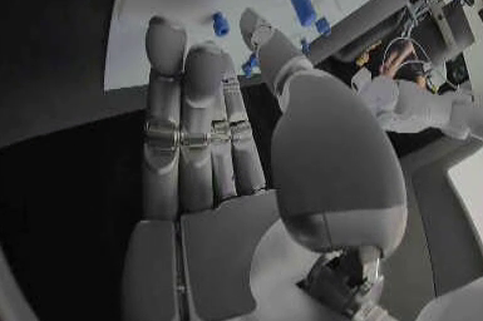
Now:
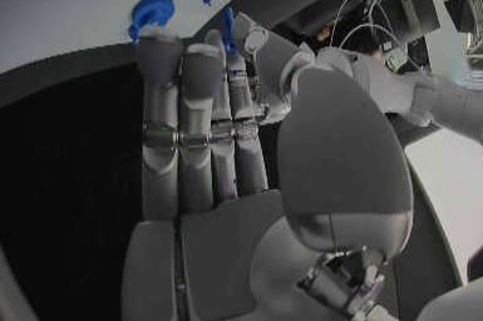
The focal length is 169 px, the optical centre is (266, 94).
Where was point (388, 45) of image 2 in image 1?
[427, 66]
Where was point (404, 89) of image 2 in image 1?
[442, 106]
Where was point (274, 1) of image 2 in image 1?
[334, 40]
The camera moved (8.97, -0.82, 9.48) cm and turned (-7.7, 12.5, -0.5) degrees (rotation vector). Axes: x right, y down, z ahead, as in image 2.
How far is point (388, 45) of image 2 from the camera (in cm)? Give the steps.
Match in image 1: (427, 66)
Lens distortion: too large to triangulate
Depth by eye ≈ 105.4 cm
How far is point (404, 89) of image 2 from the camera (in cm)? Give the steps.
Match in image 1: (442, 106)
Lens distortion: too large to triangulate
Depth by eye ≈ 32.1 cm
